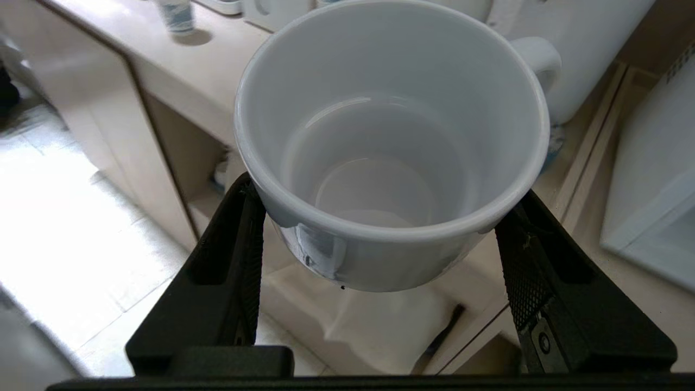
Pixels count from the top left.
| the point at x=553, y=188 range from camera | 50.3cm |
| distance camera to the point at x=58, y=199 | 155.7cm |
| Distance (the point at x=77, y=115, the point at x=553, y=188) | 147.0cm |
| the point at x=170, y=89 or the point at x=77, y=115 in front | the point at x=170, y=89 |
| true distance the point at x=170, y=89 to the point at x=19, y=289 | 121.5cm |
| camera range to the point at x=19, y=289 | 130.7cm |
